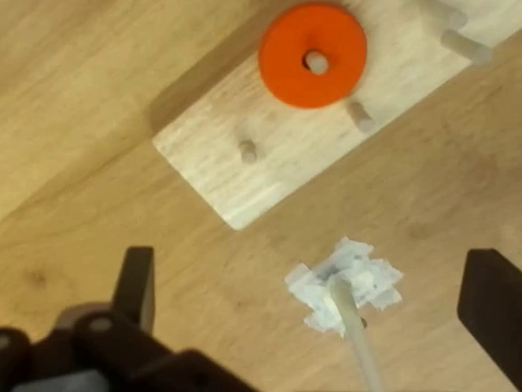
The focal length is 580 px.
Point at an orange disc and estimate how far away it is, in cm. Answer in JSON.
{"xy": [317, 27], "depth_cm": 19.9}
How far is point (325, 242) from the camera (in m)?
0.258
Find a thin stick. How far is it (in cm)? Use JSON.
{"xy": [341, 294], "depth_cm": 26.3}
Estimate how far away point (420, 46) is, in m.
0.209
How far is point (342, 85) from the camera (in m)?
0.207
